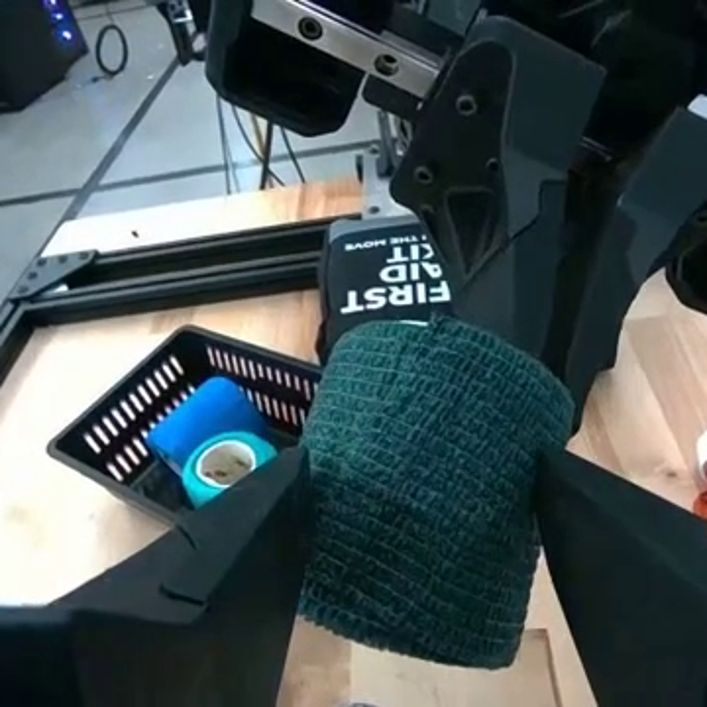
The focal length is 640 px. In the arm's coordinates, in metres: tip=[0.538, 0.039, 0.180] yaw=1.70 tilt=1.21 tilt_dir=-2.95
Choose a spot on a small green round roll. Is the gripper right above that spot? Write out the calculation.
Small green round roll: pixel (421, 489)
Where the gripper would land: (427, 469)
Error right in the picture ≈ -0.001 m
Error up in the picture ≈ -0.009 m
Picture right, in the arm's axes = (cos(yaw), sin(yaw)) = (cos(1.70), sin(1.70)) = (-0.129, 0.992)
Picture up, in the arm's axes = (-sin(yaw), cos(yaw)) = (-0.992, -0.129)
Move = error right * picture right + error up * picture up = -0.001 * (-0.129, 0.992) + (-0.009) * (-0.992, -0.129) = (0.009, 0.000) m
Target = tip + move = (0.538, 0.039) + (0.009, 0.000) = (0.547, 0.039) m
Distance to move = sqrt(0.009^2 + 0.000^2) = 0.009 m
Lined up (within 0.02 m)? 0.009 < 0.02, so yes
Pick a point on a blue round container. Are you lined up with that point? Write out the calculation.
Blue round container: pixel (199, 413)
Where the gripper would land: (427, 469)
Error right in the picture ≈ -0.128 m
Error up in the picture ≈ 0.170 m
Picture right, in the arm's axes = (cos(yaw), sin(yaw)) = (cos(1.70), sin(1.70)) = (-0.129, 0.992)
Picture up, in the arm's axes = (-sin(yaw), cos(yaw)) = (-0.992, -0.129)
Move = error right * picture right + error up * picture up = -0.128 * (-0.129, 0.992) + 0.170 * (-0.992, -0.129) = (-0.152, -0.149) m
Target = tip + move = (0.538, 0.039) + (-0.152, -0.149) = (0.386, -0.110) m
Distance to move = sqrt((-0.152)^2 + (-0.149)^2) = 0.213 m
Lined up (within 0.02 m)? 0.213 >= 0.02, so no
